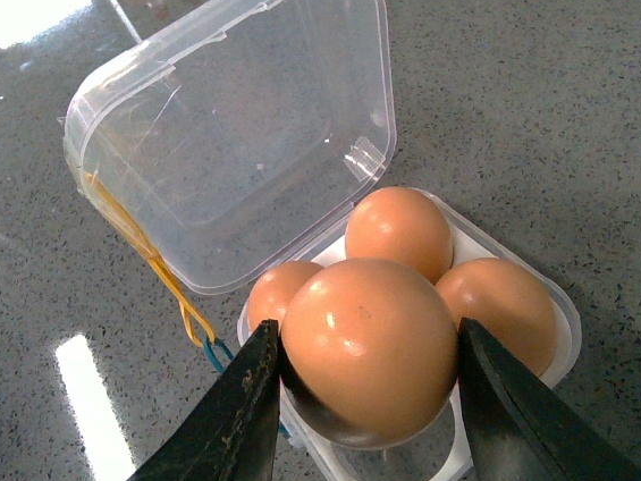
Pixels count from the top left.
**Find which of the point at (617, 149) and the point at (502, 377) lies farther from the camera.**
point at (617, 149)

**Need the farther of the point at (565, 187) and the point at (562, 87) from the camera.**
point at (562, 87)

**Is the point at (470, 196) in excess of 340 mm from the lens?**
No.

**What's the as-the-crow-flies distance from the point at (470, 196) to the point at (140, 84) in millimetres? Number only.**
170

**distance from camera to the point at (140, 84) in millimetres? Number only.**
107

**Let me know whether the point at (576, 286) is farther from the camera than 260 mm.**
No.

